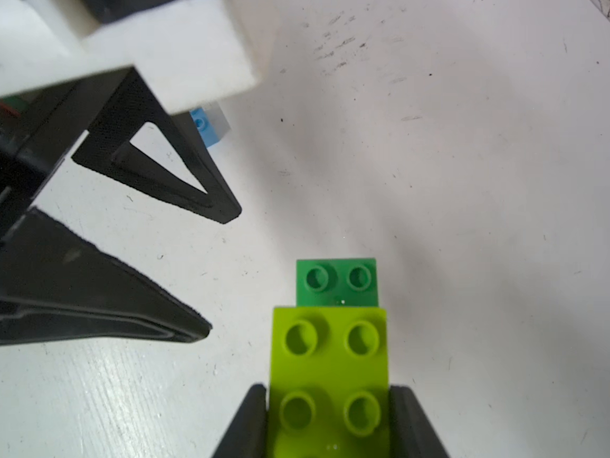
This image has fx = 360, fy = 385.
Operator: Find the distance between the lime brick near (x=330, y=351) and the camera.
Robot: Around 0.09 m
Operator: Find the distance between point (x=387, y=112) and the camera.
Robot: Around 0.30 m
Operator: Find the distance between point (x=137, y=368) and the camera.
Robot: Around 0.26 m
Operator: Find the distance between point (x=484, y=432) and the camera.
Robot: Around 0.24 m
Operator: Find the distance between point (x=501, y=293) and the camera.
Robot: Around 0.26 m
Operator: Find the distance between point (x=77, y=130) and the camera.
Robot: Around 0.11 m
